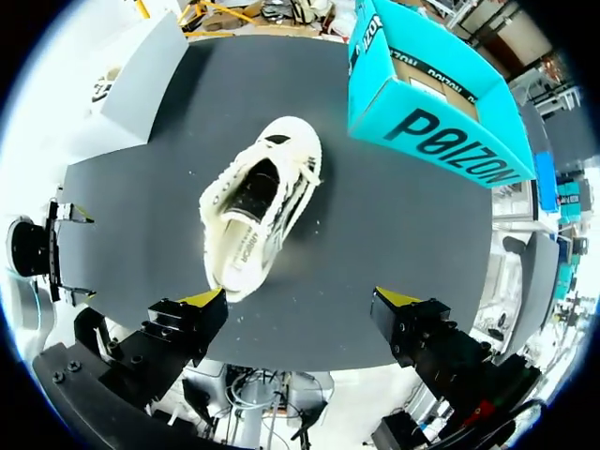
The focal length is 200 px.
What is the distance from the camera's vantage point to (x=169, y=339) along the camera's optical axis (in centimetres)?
4.8

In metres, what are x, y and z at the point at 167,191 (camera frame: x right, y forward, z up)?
(-0.218, 0.272, 0.050)

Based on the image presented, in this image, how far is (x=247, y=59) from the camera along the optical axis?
28.9 cm

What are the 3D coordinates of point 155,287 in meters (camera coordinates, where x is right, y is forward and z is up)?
(-0.252, 0.264, -0.114)

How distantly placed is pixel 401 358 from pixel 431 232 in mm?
307

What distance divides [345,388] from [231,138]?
1.601 meters

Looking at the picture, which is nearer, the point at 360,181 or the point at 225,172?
the point at 225,172

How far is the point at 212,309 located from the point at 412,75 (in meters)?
0.538

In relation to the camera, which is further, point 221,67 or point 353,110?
point 221,67

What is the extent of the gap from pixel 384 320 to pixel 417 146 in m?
0.286

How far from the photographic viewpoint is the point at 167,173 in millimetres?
272

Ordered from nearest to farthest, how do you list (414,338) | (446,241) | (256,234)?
1. (414,338)
2. (256,234)
3. (446,241)

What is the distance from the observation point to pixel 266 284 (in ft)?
0.916

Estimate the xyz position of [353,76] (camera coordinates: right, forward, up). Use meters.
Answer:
(0.092, 0.261, 0.248)

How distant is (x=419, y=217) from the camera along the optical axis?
0.300 m

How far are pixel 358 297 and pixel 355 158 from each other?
0.723ft

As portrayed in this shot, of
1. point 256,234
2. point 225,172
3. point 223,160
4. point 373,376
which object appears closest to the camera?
point 225,172

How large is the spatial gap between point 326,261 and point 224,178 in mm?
184

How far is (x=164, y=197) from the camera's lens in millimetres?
271

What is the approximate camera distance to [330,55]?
301 mm

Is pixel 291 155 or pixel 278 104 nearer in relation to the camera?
pixel 291 155

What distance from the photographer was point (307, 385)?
0.738 meters

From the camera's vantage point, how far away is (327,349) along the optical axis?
11.18 inches
